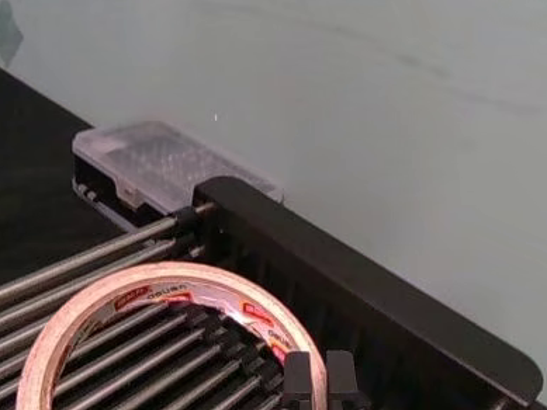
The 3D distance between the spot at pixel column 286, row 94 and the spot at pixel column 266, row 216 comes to 123 millimetres.
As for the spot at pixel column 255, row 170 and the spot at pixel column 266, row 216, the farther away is the spot at pixel column 255, row 170.
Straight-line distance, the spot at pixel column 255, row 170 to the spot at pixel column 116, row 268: 177 millimetres.
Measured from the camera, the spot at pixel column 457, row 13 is 307 millimetres away.
